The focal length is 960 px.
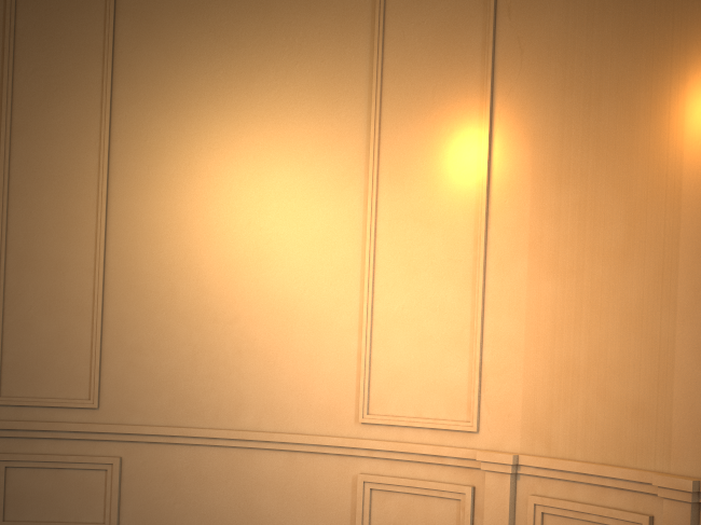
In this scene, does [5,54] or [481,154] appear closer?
[481,154]

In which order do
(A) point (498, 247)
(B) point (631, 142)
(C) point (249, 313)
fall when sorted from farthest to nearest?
1. (C) point (249, 313)
2. (A) point (498, 247)
3. (B) point (631, 142)

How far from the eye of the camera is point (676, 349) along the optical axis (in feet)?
12.1

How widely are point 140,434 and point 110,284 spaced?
85cm

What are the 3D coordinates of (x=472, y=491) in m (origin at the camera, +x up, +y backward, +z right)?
(-1.09, -4.48, 0.58)

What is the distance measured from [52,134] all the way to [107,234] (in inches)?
24.5

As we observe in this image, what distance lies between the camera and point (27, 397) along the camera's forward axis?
17.8ft

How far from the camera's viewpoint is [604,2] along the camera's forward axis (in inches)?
167

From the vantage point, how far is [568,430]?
4.14 m

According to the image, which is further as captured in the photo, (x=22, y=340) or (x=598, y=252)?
(x=22, y=340)

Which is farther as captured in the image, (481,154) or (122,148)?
(122,148)

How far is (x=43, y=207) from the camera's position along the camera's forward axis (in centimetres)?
554

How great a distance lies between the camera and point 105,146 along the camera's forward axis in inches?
218

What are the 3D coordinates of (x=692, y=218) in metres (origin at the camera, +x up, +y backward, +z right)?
(0.18, -3.70, 1.35)

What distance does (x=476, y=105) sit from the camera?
4.75 meters

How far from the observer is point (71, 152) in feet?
18.3

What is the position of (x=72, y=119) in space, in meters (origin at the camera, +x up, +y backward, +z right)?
(0.77, -5.59, -1.51)

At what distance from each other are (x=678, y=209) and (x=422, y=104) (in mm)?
1624

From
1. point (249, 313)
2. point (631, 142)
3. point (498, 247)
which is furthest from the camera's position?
point (249, 313)

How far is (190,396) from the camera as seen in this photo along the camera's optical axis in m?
5.34

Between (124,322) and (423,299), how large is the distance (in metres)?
1.73

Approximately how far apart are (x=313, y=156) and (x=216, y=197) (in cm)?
60

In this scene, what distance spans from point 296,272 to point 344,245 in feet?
1.04
